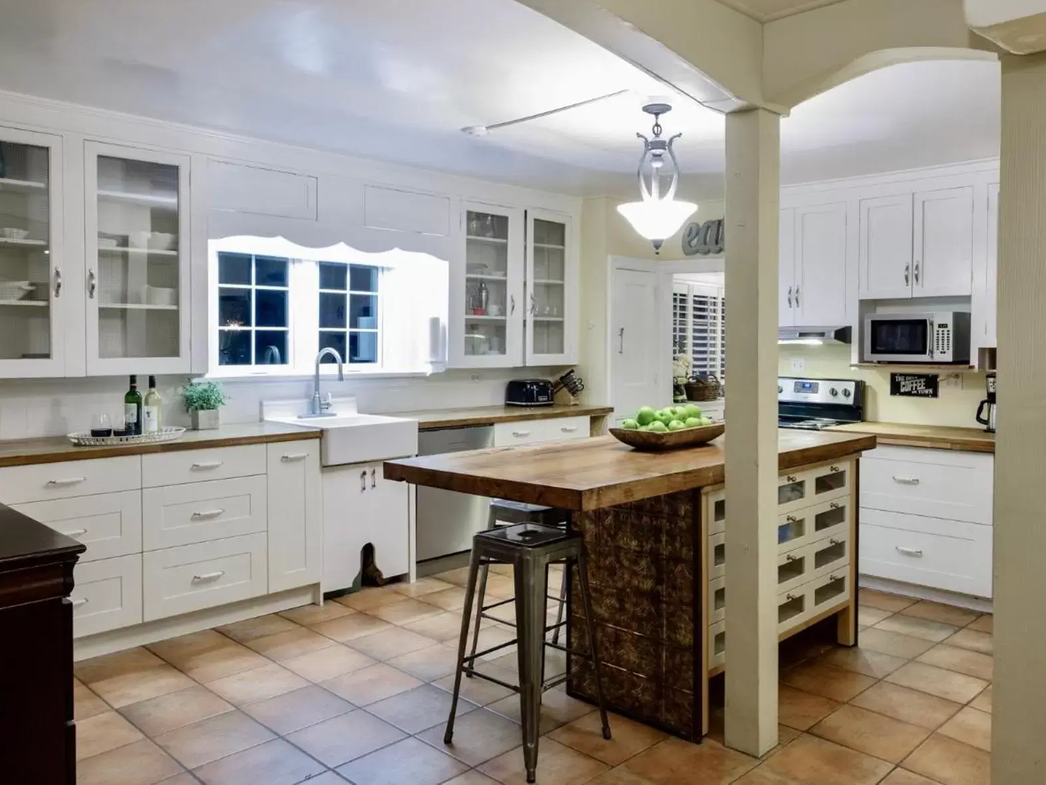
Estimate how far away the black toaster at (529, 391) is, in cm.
582.0
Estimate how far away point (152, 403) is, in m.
3.93
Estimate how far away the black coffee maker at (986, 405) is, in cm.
464.8
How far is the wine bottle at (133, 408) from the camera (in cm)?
388.9
